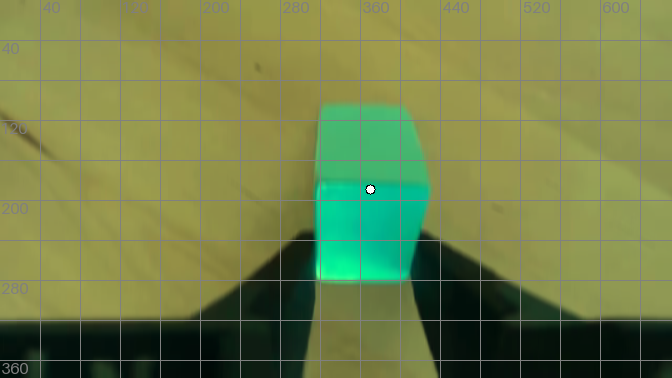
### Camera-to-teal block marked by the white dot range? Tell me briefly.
About 8.5 cm.

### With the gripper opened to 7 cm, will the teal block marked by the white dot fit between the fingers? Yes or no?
Yes

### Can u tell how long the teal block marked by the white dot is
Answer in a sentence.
I'd guess 5.6 cm.

